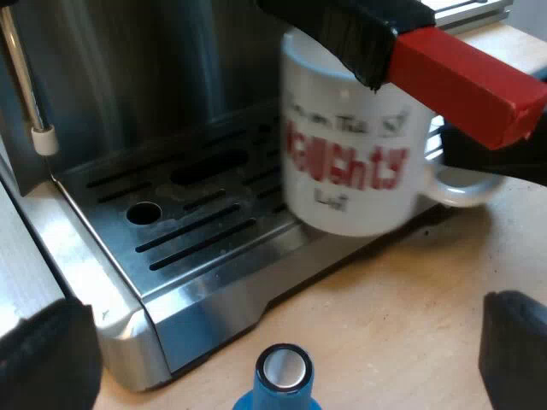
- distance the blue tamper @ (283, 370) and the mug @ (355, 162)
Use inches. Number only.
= 4.1
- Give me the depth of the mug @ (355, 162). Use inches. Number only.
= 9.9
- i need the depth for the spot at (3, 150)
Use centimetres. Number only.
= 28.9
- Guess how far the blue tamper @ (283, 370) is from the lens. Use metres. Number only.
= 0.211
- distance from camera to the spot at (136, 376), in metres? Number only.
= 0.255
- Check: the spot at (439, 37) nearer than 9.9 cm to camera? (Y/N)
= N
